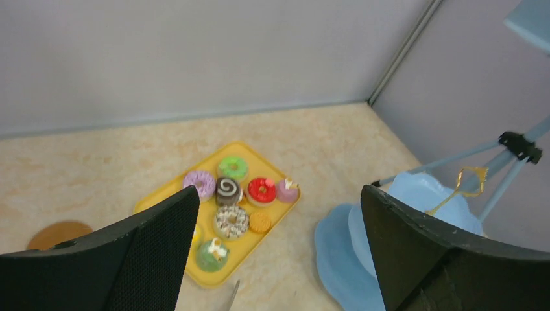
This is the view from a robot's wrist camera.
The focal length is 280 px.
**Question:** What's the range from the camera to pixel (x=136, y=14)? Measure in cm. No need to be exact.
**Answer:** Pixel (x=136, y=14) sits about 51 cm away.

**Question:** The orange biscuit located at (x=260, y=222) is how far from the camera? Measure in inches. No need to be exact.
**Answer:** About 22 in.

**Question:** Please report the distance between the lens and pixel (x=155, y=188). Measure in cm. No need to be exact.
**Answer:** It's roughly 56 cm from the lens.

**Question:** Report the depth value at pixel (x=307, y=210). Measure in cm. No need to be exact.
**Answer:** About 64 cm.

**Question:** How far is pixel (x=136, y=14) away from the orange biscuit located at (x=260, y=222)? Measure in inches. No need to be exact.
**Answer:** Around 18 in, point to point.

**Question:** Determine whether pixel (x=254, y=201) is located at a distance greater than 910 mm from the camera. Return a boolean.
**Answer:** false

